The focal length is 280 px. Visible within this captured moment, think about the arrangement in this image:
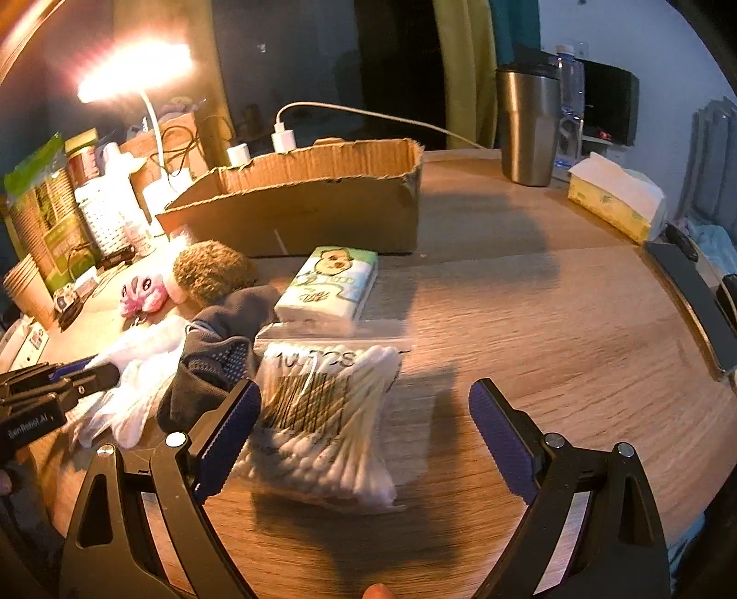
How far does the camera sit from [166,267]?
0.20 meters

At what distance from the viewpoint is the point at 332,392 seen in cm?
11.0

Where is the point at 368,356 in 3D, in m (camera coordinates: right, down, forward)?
(0.002, 0.024, 0.122)

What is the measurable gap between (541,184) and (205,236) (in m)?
0.40

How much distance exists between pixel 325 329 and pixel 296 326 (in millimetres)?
17

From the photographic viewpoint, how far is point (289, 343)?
0.449ft

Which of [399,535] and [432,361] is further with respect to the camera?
[432,361]

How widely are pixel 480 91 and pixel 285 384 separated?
1.00 meters

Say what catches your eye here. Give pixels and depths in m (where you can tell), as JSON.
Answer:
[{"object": "steel tumbler", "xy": [527, 124], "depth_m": 0.250}, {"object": "dark phone", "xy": [691, 295]}, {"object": "lit lamp", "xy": [133, 69]}, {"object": "tissue box", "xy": [612, 198]}]

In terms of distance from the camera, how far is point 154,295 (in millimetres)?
202

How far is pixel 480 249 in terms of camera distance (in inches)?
8.52

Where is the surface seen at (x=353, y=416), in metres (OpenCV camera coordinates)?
(-0.004, 0.044, 0.103)

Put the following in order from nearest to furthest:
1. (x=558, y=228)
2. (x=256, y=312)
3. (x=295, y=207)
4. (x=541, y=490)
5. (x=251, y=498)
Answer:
(x=541, y=490) → (x=251, y=498) → (x=256, y=312) → (x=295, y=207) → (x=558, y=228)

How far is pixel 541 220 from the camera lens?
0.792 ft

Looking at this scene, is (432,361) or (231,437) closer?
(231,437)

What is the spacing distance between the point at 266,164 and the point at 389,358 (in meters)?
0.29

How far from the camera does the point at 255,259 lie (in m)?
0.25

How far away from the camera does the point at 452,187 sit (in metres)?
0.32
